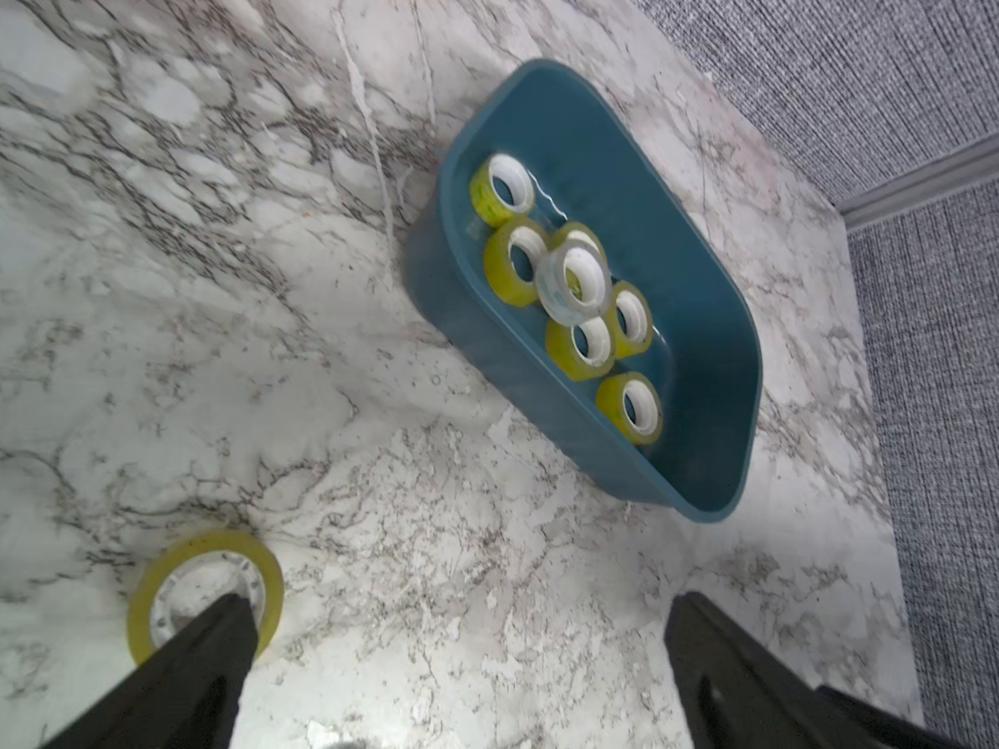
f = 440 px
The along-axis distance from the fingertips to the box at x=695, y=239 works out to 22cm.
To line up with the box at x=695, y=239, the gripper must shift right.
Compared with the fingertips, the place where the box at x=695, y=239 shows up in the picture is higher.
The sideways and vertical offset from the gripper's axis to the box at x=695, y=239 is 16cm to the right and 3cm up.
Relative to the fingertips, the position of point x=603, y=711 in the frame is lower.
